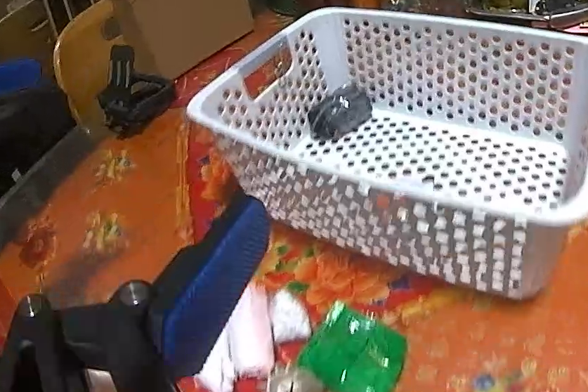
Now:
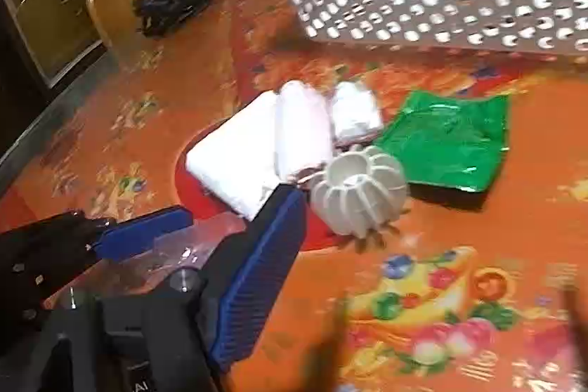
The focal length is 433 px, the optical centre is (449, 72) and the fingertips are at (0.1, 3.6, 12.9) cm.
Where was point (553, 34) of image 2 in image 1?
[457, 271]
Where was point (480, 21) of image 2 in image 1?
[397, 249]
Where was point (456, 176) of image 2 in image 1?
out of view
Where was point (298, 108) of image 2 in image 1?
[245, 314]
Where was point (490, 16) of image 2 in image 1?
[403, 254]
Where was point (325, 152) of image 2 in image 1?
[266, 355]
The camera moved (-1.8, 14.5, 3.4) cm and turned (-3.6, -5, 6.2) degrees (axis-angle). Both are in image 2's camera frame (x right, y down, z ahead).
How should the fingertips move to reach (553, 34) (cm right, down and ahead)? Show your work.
In image 1: (457, 271)
Lens distortion: too large to triangulate
Estimated depth ~ 25.4 cm
Right of the camera ~ 6.3 cm
Down from the camera ~ -2.2 cm
Offset = (right, down, depth) - fingertips = (6.3, -2.2, 25.4) - (0.1, 3.6, 12.9) = (6.2, -5.8, 12.5) cm
Between the fingers? no
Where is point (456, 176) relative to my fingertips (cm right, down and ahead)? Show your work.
In image 1: out of view, so can't triangulate
Estimated depth ~ 19.5 cm
Right of the camera = (x - centre x) * depth / focal length = (456 - 449) * 19.5 / 433 = 0.3 cm
Down from the camera = (y - centre y) * depth / focal length = (176 - 72) * 19.5 / 433 = 4.7 cm
Offset = (right, down, depth) - fingertips = (0.3, 4.7, 19.5) - (0.1, 3.6, 12.9) = (0.2, 1.1, 6.6) cm
Between the fingers? no
